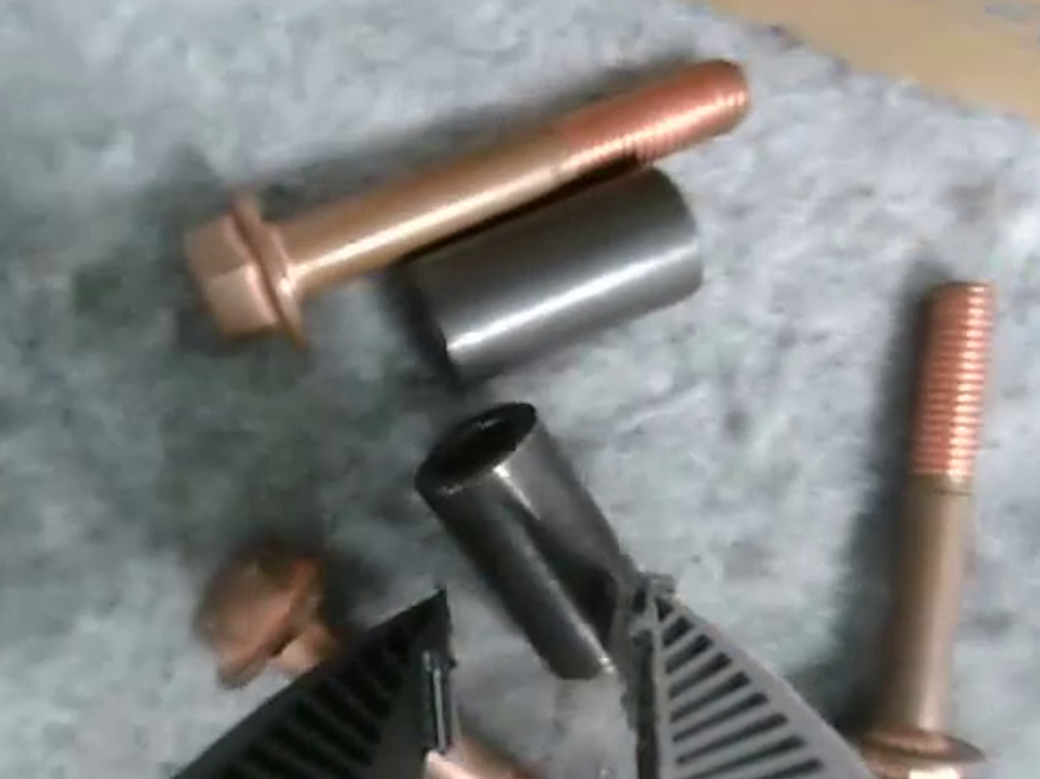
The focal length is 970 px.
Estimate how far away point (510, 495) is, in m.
0.116
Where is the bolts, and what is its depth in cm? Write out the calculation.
Position in the image: (458, 195)
Opposite edges: (199, 286), (735, 122)
Apparent size = √((735 - 199)² + (286 - 122)²) = 561 px
Actual size ≈ 7.0 cm
Depth = focal length · actual size / apparent size = 970 · 7.0 / 561 = 12.1 cm
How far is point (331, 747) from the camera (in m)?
0.102
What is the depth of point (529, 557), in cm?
11.9
